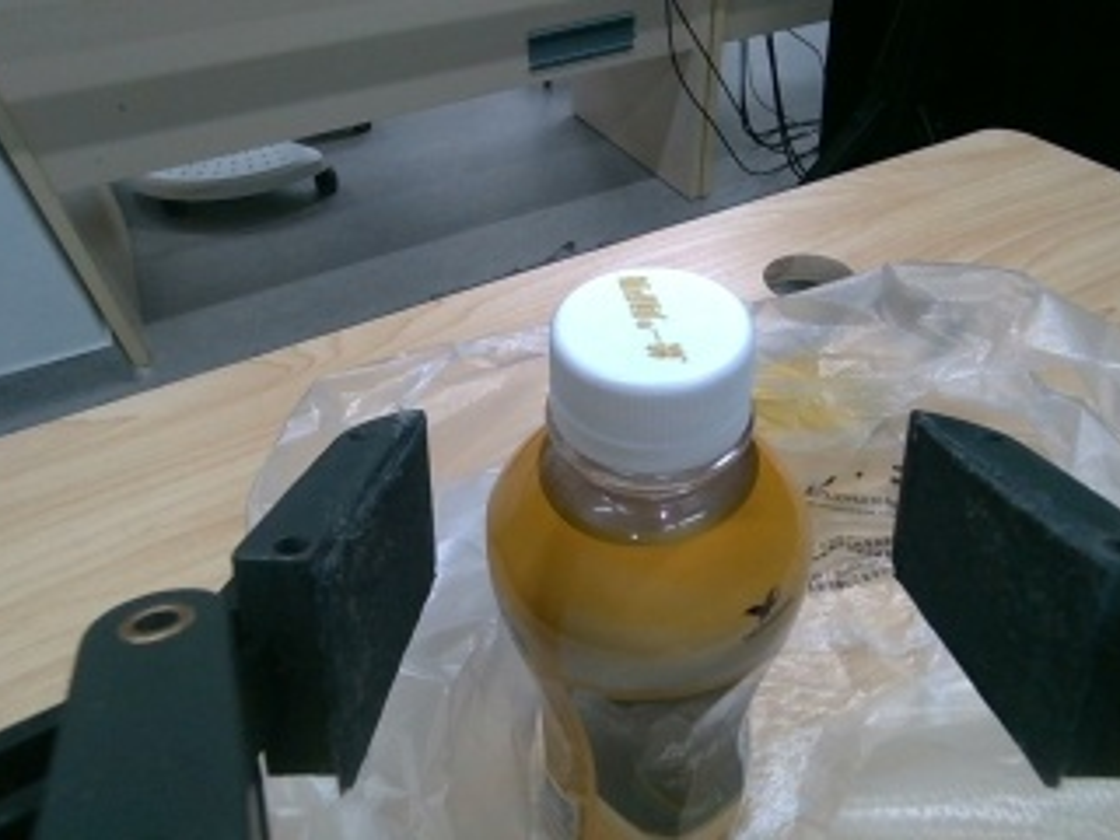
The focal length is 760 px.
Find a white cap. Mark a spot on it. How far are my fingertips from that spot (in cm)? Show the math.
Where the fingertips would meet: pixel (650, 470), depth: about 11.4 cm
White cap: pixel (652, 330), depth: about 10.7 cm
Forward = object depth - fingertip depth = 10.7 - 11.4 = -0.7 cm
Right of the fingertips: about 0.0 cm
Down from the fingertips: about -2.0 cm
Straight-line distance = sqrt(forward^2 + right^2 + down^2) = sqrt((-0.7)^2 + 0.0^2 + (-2.0)^2) = 2.1 cm
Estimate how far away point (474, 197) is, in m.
1.72
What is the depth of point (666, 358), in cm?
10.4
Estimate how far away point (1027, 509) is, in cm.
7.6
